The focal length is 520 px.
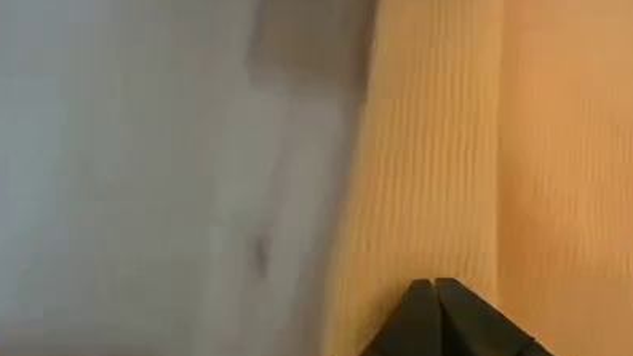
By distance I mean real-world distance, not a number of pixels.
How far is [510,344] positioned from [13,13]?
0.484ft

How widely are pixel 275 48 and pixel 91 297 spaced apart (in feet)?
0.269

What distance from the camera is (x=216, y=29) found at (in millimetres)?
154

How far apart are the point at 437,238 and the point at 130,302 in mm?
74

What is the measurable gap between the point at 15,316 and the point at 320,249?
0.236ft

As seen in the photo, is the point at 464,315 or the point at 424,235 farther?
the point at 424,235

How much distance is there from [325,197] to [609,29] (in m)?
0.109

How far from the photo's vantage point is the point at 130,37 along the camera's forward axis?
150 mm

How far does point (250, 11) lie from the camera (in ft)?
0.516

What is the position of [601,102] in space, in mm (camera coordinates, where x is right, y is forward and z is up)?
(89, 154, 24)

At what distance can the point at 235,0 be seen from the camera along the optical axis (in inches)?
6.22

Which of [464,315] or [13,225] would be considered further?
[13,225]

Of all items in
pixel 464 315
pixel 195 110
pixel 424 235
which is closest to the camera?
pixel 464 315

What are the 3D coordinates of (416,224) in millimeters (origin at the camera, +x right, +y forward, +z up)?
(22, 114, -10)

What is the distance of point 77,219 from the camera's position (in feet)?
0.436

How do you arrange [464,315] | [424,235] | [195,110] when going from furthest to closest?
[195,110]
[424,235]
[464,315]

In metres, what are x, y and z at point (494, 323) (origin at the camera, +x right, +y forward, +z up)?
(0.028, 0.079, -0.023)

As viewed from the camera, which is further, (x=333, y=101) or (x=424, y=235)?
(x=333, y=101)

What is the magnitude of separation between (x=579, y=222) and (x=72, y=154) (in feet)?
0.446

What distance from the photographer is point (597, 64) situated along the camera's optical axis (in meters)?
0.157

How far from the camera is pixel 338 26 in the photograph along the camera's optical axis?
0.160m

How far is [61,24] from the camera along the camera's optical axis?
0.488 feet

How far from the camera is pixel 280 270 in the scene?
0.134 metres
